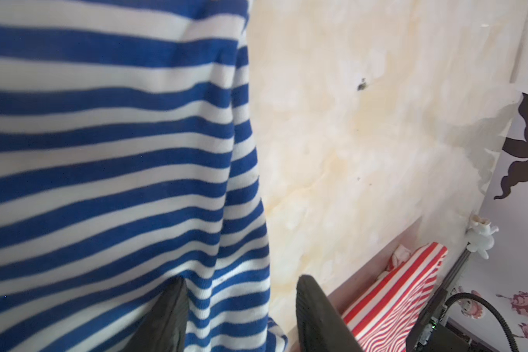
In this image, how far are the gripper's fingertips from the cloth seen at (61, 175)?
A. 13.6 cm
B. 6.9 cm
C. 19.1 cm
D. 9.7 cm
B
